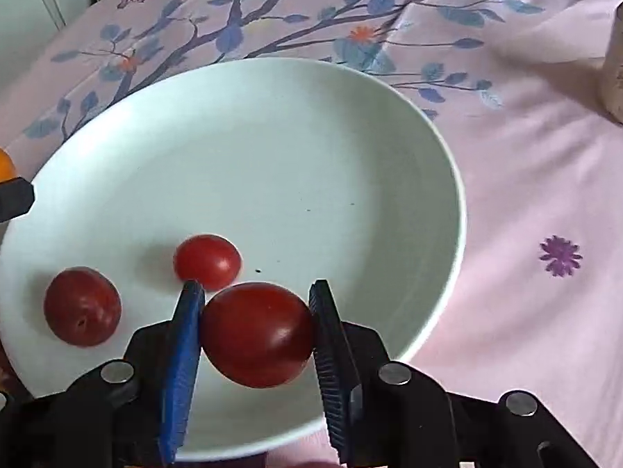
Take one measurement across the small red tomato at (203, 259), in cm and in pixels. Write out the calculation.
Physical size ≈ 3.2 cm
Endpoints: (176, 249), (239, 274)
Size in the image = √((239 - 176)² + (274 - 249)²) = 68 px
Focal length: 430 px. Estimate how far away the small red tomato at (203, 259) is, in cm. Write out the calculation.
Distance from the camera = focal length × physical size / size in the image = 430 × 3.2 / 68 = 20.2 cm
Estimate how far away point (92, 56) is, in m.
0.440
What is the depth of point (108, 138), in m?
0.291
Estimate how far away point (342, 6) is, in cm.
39.3
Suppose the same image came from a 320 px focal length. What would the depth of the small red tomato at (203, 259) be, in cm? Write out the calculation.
Distance from the camera = focal length × physical size / size in the image = 320 × 3.2 / 68 = 15.1 cm
